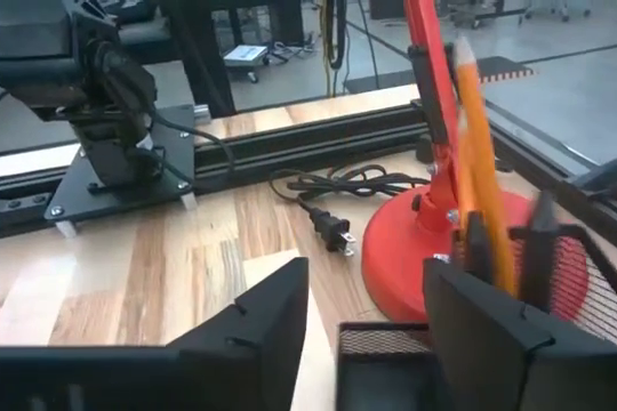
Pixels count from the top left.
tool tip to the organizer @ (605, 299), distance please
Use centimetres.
21.3 cm
